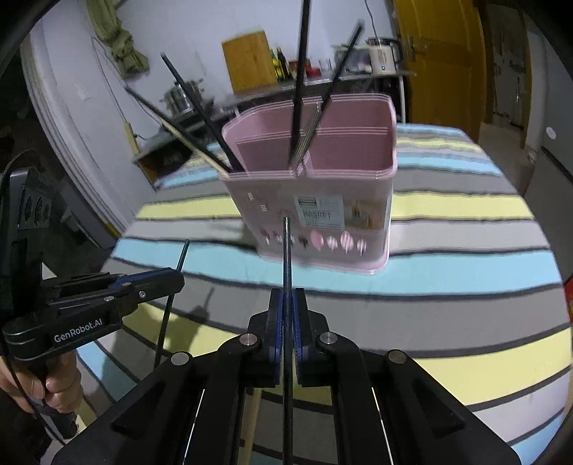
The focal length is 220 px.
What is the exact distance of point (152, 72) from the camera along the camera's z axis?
105.2 cm

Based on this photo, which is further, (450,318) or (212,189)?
(212,189)

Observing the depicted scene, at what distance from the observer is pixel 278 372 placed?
0.068 m

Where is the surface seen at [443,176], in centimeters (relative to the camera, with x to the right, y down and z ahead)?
(23.2, -9.3, 25.3)

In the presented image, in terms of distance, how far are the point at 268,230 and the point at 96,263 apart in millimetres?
2287

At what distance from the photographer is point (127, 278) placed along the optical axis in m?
0.133

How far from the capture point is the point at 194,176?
447 mm

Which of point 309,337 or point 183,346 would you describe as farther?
point 183,346

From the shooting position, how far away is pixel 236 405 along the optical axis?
0.161 feet

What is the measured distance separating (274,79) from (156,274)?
5.015 ft

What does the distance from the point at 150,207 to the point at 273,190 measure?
1.269 ft

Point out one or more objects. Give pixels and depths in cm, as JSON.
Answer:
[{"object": "pink holder", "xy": [315, 179], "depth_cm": 14.5}]

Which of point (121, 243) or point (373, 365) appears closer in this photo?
point (373, 365)

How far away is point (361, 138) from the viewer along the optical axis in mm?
151

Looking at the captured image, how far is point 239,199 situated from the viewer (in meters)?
0.193

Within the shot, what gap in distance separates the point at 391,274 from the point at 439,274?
1.99 inches

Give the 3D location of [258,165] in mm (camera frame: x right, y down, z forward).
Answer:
(-26, -72, 203)

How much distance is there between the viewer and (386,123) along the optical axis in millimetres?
148
